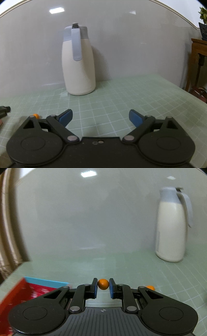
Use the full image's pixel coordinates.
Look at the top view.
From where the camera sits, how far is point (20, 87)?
406 millimetres

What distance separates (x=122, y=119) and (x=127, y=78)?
0.314m

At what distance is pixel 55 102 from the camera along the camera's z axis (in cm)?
31.9

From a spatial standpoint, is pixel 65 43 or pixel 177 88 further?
pixel 177 88

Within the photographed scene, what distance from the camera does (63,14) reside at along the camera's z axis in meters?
0.327

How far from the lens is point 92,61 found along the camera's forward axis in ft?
1.130

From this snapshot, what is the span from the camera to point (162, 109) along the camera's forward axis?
25.7 cm

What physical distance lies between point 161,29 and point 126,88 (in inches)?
19.18

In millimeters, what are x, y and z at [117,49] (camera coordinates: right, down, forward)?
(80, -194, 451)

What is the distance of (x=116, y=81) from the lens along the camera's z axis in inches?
18.77

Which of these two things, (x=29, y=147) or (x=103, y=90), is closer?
(x=29, y=147)

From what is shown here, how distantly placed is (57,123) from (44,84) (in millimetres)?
448

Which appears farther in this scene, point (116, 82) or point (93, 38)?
point (116, 82)

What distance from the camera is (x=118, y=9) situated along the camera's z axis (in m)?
0.366

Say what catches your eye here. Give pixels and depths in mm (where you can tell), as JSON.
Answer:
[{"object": "wooden stand", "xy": [199, 62]}, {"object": "green grid mat", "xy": [129, 96], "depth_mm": 340}]

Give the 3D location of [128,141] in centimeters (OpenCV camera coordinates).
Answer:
(1.7, 3.4, 5.3)

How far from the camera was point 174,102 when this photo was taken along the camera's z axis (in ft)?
0.900

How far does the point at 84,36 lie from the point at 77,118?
270 mm
